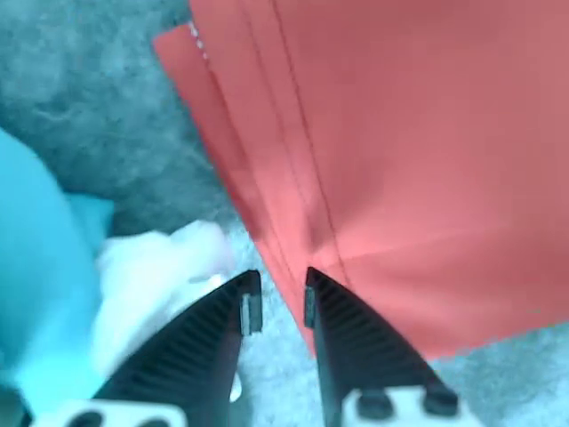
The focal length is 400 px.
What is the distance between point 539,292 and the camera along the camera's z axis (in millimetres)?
163

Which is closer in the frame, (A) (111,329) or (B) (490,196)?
(A) (111,329)

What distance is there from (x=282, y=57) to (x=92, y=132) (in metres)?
0.057

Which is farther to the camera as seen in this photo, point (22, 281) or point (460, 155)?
point (460, 155)

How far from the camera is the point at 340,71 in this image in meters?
0.113

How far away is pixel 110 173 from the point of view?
0.120 meters

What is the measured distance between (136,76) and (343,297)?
8.4 centimetres

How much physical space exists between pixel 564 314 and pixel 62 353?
18.8 centimetres

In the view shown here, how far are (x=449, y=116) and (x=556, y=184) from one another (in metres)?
0.050

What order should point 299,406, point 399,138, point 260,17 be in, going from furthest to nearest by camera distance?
point 299,406
point 399,138
point 260,17

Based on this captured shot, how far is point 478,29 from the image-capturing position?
0.363 feet

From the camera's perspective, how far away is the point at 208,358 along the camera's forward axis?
9.3cm

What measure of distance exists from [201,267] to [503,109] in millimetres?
101

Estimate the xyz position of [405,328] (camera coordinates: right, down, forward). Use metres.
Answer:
(0.051, 0.047, 0.166)

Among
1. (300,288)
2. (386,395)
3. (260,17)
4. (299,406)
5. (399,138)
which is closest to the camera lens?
(386,395)

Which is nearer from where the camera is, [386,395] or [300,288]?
[386,395]

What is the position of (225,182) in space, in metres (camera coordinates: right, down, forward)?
(-0.018, -0.010, 0.127)

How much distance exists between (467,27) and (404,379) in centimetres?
9.3

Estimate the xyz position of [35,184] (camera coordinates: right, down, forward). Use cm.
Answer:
(-5.5, -0.7, 9.0)

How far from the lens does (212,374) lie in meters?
0.088

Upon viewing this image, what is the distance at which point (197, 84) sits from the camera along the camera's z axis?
0.363 feet

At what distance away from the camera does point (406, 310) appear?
16.1 cm

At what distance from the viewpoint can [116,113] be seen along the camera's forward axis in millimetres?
112
